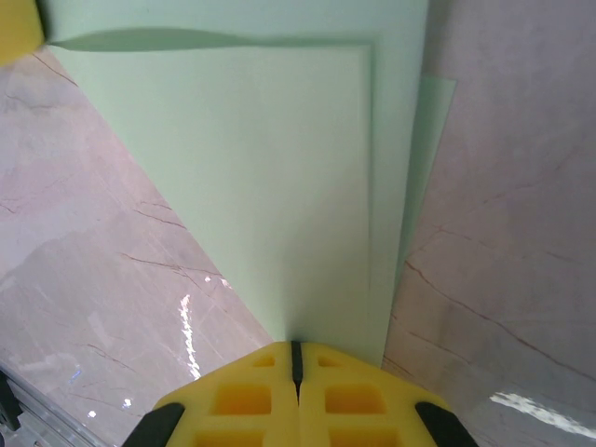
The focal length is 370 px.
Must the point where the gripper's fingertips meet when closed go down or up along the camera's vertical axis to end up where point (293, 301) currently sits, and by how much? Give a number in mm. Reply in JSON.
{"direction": "up", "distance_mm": 17}

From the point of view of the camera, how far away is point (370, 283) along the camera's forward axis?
73 mm

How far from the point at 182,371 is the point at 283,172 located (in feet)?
0.310

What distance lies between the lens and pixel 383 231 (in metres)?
0.066

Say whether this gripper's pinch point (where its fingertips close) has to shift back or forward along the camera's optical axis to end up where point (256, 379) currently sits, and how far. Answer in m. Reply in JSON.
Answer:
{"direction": "back", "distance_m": 0.022}

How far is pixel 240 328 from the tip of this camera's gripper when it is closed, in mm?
20

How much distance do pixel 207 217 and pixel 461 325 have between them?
0.060 m

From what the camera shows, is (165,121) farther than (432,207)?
Yes

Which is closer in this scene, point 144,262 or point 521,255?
point 521,255

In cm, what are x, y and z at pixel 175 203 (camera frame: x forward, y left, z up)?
(9.3, 3.0, 0.5)

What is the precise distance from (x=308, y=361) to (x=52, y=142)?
100mm

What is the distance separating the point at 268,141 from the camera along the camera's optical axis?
0.069m

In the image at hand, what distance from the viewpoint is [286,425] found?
0.056m

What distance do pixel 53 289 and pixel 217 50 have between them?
14.3cm

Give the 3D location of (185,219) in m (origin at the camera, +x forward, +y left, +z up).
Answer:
(0.093, 0.027, 0.001)

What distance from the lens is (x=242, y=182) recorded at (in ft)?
0.252

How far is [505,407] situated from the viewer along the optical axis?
70 mm

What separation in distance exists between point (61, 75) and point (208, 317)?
0.076m

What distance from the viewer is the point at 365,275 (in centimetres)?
7.2

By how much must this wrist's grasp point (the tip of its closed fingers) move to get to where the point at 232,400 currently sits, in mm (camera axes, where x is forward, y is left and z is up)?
(-23, 13, 1)

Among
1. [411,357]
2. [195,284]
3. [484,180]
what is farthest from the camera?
[195,284]

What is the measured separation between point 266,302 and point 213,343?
33mm

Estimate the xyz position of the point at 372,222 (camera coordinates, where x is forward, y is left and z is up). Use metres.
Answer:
(0.066, -0.014, 0.000)

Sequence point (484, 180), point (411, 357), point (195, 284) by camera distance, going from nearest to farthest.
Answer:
point (484, 180), point (411, 357), point (195, 284)

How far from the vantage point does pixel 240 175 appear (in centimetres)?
7.6

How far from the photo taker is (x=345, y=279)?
7.5cm
